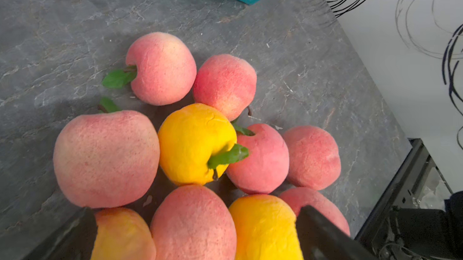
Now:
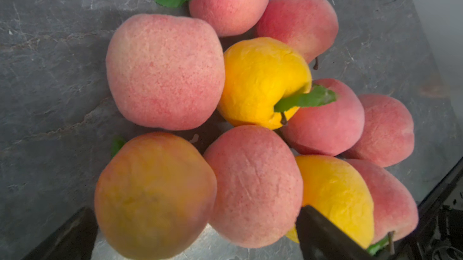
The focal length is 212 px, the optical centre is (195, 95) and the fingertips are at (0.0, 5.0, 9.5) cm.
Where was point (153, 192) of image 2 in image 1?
out of view
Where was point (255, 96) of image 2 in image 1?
[185, 162]
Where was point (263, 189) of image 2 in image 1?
[195, 246]
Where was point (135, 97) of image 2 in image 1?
[76, 190]
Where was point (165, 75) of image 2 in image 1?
[99, 170]
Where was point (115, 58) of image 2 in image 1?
[58, 161]
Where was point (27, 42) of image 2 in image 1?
out of view
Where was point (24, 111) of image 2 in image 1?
out of view
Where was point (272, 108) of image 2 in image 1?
[205, 165]
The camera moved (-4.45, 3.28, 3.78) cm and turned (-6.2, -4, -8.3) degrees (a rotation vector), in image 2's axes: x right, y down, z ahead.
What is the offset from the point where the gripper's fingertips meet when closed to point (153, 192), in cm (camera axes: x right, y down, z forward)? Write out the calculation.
Match in image 1: out of view, so can't triangulate
Depth by eye ≈ 10.7 cm
Right of the camera ≈ -2.1 cm
Down from the camera ≈ 4.6 cm
Offset = (right, down, depth) − fingertips = (-2.1, 4.6, 10.7) − (0.0, 5.0, 9.5) = (-2.1, -0.4, 1.2) cm
Would the fingertips close on that exact spot? maybe
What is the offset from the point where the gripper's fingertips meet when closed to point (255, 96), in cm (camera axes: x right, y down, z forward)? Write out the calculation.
Match in image 1: (185, 162)
Lens distortion: small
With the camera's turn undone = (185, 162) rotated by (6.2, 4, 8.3) degrees = (192, 136)
Disparity in x = 192 − 255 = -63 px
Pixels from centre = 192 − 195 = -3 px
Depth = (focal length × move right − pixels from centre × move ahead) / disparity = (212 × (-4.45) − (-3) × 3.78) / (-63) = (-943.4 − (-11.34)) / (-63) = -932.06 / (-63) = 14.8 cm
Right of the camera = (x − centre x) × depth / focal length = (255 − 195) × 14.8 / 212 = 4.2 cm
Down from the camera = (y − centre y) × depth / focal length = (96 − 95) × 14.8 / 212 = 0.1 cm
Offset = (right, down, depth) − fingertips = (4.2, 0.1, 14.8) − (0.0, 5.0, 9.5) = (4.2, -4.9, 5.3) cm
Would the fingertips close on that exact spot? no
